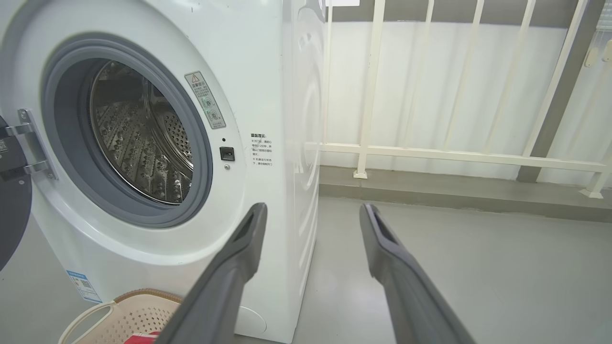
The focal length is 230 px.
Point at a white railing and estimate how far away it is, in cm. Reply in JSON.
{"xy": [364, 148], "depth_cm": 113.3}
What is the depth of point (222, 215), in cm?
40.8
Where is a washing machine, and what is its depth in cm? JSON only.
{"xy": [117, 115], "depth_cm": 61.9}
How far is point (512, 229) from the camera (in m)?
0.919
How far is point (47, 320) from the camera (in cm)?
55.6
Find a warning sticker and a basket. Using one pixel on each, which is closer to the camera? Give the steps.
Warning sticker: at (194, 78), depth ≈ 32.2 cm
Basket: at (141, 311), depth ≈ 49.9 cm
Compare the depths: 32.2 < 49.9
Closer to the camera: warning sticker
